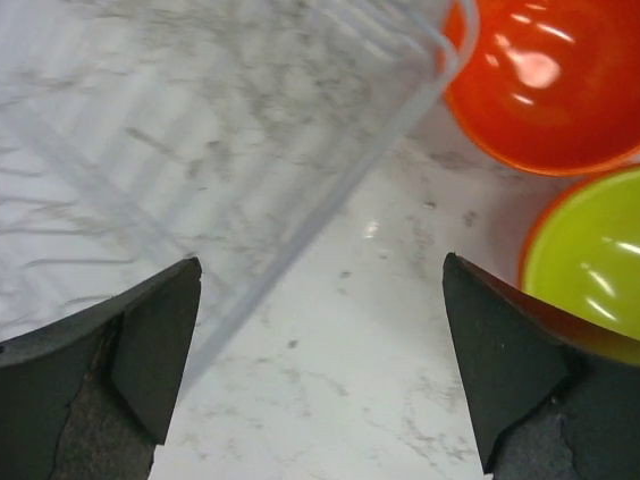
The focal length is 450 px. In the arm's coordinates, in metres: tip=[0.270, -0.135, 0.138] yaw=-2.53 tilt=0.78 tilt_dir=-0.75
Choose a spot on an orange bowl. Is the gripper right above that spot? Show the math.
Orange bowl: at (570, 84)
Where the gripper would land: (368, 213)
Error right in the picture ≈ 0.108 m
Error up in the picture ≈ 0.072 m
Picture right, in the arm's axes = (cos(yaw), sin(yaw)) = (cos(-2.53), sin(-2.53)) = (-0.819, -0.574)
Picture up, in the arm's axes = (-sin(yaw), cos(yaw)) = (0.574, -0.819)
Move = error right × picture right + error up × picture up = 0.108 × (-0.819, -0.574) + 0.072 × (0.574, -0.819) = (-0.047, -0.121) m
New position = tip + move = (0.270, -0.135) + (-0.047, -0.121) = (0.223, -0.256) m
Length of the move = √((-0.047)² + (-0.121)²) = 0.130 m
Lined up (within 0.02 m)? 0.130 ≥ 0.02, so no
